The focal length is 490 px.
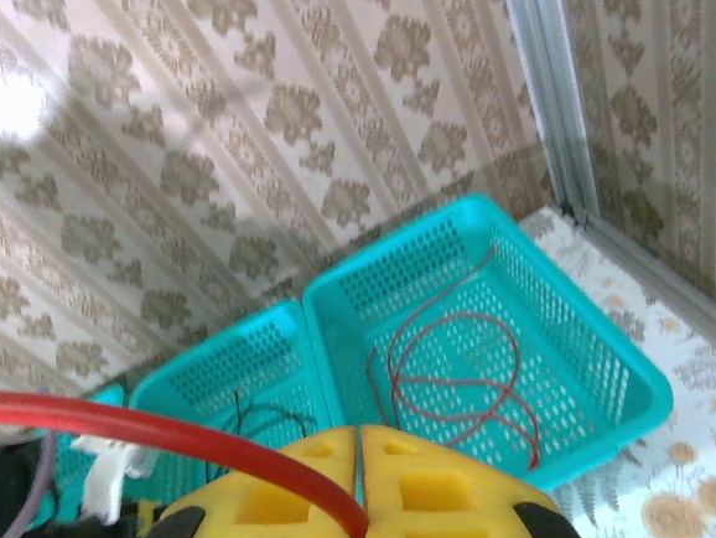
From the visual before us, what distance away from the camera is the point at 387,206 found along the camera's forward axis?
643 millimetres

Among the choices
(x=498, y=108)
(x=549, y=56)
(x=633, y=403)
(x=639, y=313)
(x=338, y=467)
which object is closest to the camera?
(x=338, y=467)

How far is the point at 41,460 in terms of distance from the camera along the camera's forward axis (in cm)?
34.4

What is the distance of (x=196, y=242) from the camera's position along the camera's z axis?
602 millimetres

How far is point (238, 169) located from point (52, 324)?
12.68 inches

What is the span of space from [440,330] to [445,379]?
0.072 meters

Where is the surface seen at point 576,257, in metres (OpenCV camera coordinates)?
(0.272, -0.015, 0.603)

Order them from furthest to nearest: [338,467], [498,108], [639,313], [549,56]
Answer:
[498,108], [549,56], [639,313], [338,467]

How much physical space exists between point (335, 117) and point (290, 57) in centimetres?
8.2

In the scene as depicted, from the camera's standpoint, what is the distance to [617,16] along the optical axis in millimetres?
437

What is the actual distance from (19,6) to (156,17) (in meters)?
0.116

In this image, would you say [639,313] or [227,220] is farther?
[227,220]

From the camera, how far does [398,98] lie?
0.563 metres

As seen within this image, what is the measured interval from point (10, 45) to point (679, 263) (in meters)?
0.735

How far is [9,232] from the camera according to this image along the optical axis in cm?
53.6

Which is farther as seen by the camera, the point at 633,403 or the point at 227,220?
the point at 227,220

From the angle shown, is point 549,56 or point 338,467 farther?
point 549,56

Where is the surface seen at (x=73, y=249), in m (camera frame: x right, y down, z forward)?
(-0.339, -0.023, 0.567)

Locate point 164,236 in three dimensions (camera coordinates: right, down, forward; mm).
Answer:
(-237, -40, 587)

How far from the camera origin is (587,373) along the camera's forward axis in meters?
0.461

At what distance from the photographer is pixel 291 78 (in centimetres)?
52.0

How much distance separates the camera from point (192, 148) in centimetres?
53.6

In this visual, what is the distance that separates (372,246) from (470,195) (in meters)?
0.159
